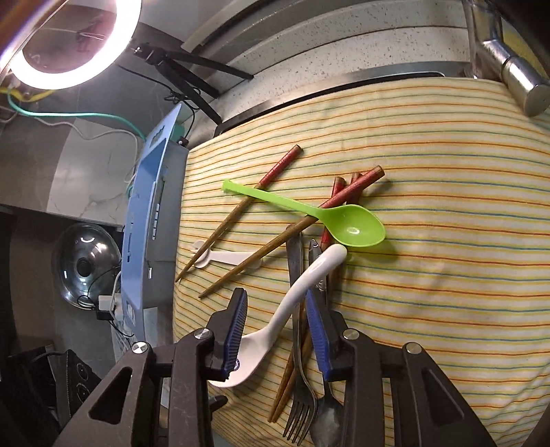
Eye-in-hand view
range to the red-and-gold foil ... not visible
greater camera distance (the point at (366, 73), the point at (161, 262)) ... the point at (161, 262)
